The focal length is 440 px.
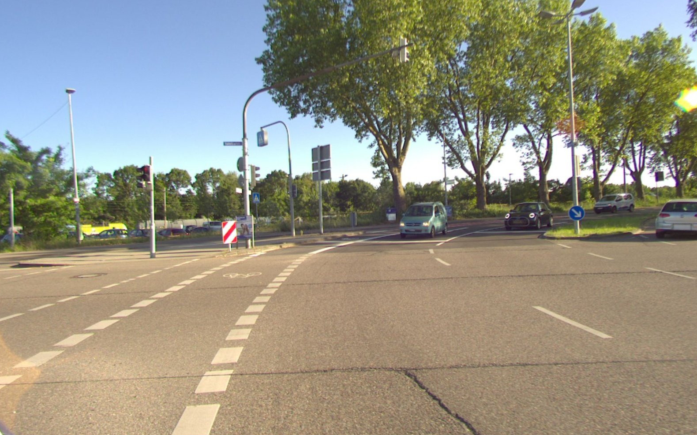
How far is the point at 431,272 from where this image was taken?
9620 millimetres

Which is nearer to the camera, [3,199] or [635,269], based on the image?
[635,269]

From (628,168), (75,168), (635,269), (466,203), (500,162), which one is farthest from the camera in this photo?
(628,168)

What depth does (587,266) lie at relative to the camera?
9918 millimetres

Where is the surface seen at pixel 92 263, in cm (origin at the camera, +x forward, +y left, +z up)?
(1481, 860, -150)

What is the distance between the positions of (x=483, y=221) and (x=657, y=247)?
2532cm

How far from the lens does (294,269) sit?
10.9 meters

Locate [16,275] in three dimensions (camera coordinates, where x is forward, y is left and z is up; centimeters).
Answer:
(1195, 901, -154)

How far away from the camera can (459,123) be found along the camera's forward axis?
44.4 metres

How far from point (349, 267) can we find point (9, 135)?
27335 mm

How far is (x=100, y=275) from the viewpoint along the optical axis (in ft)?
36.7

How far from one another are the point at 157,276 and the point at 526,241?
43.5ft

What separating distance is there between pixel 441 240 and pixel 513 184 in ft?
132

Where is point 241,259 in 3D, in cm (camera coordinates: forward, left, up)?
(1423, 346, -133)

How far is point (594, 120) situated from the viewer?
148 feet

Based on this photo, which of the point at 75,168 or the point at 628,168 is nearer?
the point at 75,168

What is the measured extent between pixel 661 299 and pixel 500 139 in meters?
39.9

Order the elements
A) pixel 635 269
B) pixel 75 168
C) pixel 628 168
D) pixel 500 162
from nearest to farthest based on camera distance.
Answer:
pixel 635 269, pixel 75 168, pixel 500 162, pixel 628 168

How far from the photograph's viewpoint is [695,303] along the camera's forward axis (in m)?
6.10

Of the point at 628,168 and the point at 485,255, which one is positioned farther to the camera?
the point at 628,168

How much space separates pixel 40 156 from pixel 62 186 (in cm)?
233

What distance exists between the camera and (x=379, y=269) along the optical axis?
33.7 feet

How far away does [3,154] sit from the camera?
81.4 feet
